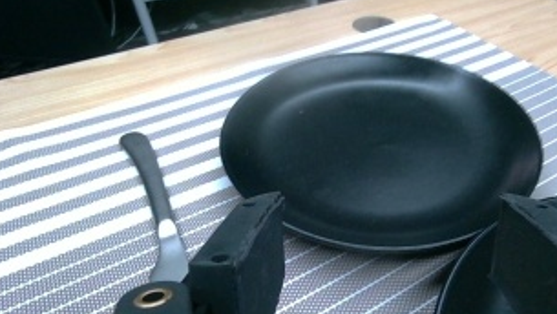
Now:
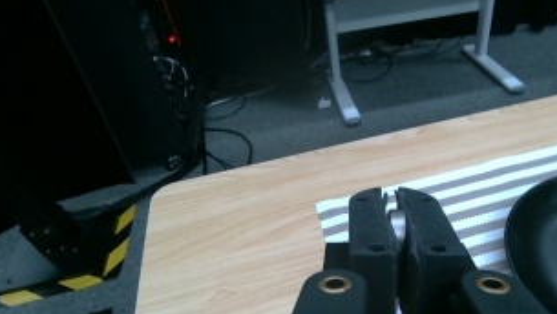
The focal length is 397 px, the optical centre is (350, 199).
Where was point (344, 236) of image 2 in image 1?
[16, 169]
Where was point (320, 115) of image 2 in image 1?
hidden
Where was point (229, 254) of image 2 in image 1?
out of view
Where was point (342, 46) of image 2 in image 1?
[163, 20]
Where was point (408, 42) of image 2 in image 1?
[239, 14]
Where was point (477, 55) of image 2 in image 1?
hidden
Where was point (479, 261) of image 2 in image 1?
[203, 168]
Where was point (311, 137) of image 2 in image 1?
hidden
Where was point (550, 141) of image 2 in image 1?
[313, 42]
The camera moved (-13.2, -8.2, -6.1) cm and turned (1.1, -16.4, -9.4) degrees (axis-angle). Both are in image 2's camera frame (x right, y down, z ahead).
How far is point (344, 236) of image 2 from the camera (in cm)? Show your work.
Match in image 1: (16, 169)
Lens distortion: small
With the camera's turn undone = (16, 169) rotated by (-1.1, 16.4, 9.4) degrees = (183, 144)
Parallax in x = 183 − 344 = -161 px
Pixels from centre = 183 − 350 = -167 px
Depth = (focal length × move right − pixels from centre × move ahead) ÷ parallax = (397 × (-13.2) − (-167) × (-6.1)) ÷ (-161) = (-5240.4 − 1018.7) ÷ (-161) = -6259.1 ÷ (-161) = 38.9 cm
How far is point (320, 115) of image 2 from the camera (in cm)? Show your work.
Match in image 1: hidden, so can't triangulate
Depth by eye ≈ 168.9 cm
